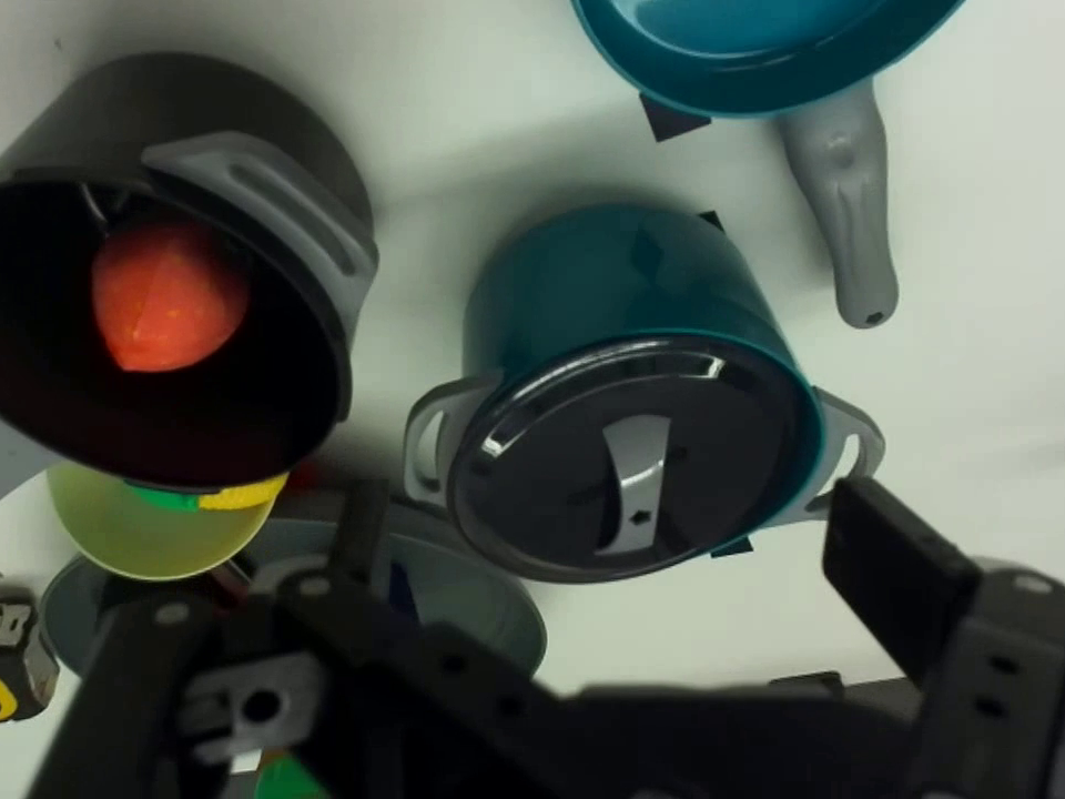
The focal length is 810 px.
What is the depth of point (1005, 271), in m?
0.302
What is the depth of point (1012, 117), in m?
0.260
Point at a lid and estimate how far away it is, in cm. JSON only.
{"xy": [632, 458], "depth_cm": 23.4}
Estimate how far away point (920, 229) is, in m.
0.289
